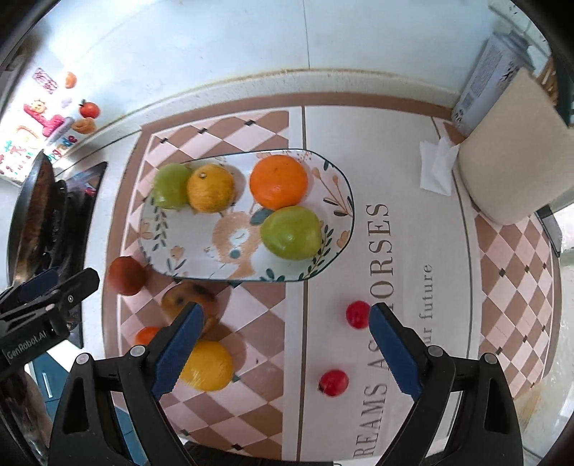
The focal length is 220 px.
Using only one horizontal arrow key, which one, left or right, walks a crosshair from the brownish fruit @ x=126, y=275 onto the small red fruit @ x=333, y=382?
right
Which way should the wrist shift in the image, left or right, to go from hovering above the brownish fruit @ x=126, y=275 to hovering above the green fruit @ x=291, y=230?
right
